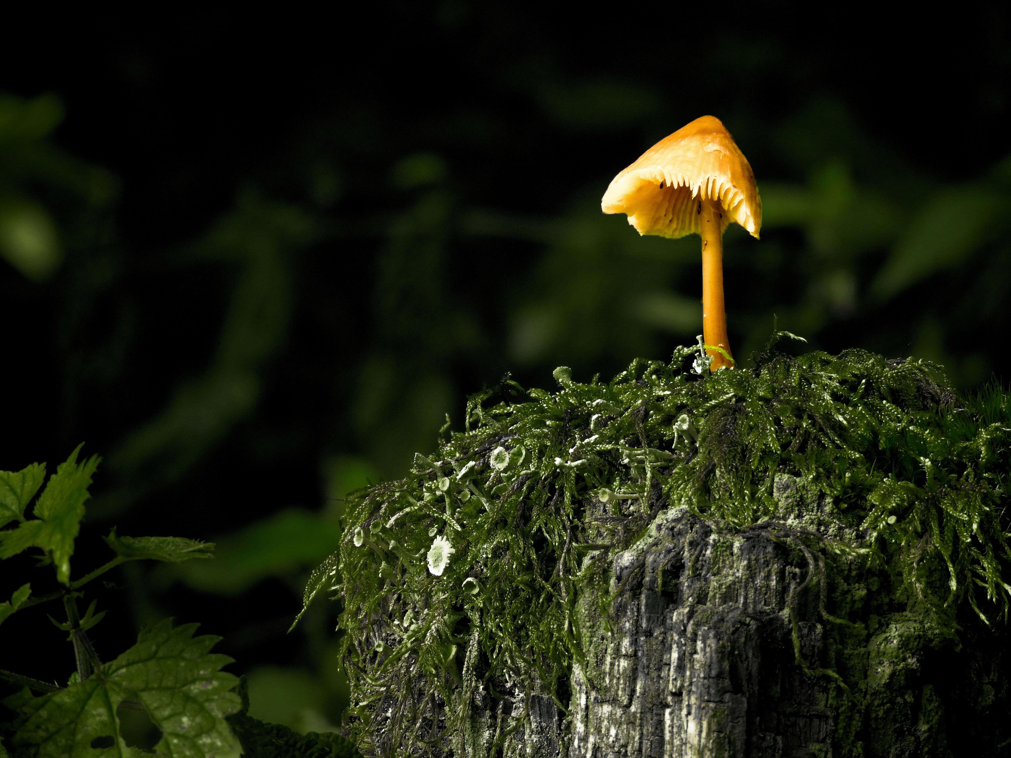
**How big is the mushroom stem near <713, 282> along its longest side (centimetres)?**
3 centimetres.

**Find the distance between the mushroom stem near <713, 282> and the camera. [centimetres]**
20 centimetres.

